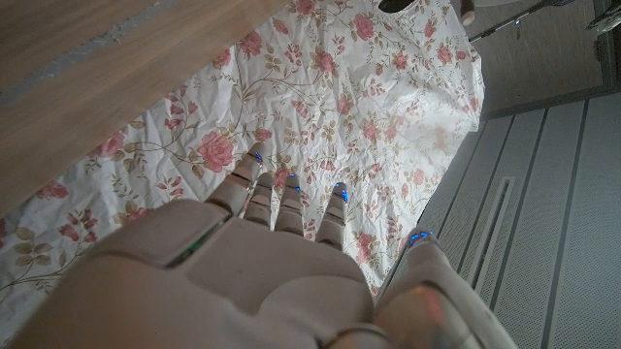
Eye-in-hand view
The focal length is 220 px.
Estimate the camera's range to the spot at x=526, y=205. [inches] 51.4 inches.
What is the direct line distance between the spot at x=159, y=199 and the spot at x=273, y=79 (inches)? 14.5 inches.
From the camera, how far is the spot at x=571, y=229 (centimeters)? 110.8 centimeters.
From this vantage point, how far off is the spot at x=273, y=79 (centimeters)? 56.1 centimeters.
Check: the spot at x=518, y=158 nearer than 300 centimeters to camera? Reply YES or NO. YES.
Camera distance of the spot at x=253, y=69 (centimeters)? 54.2 centimeters.
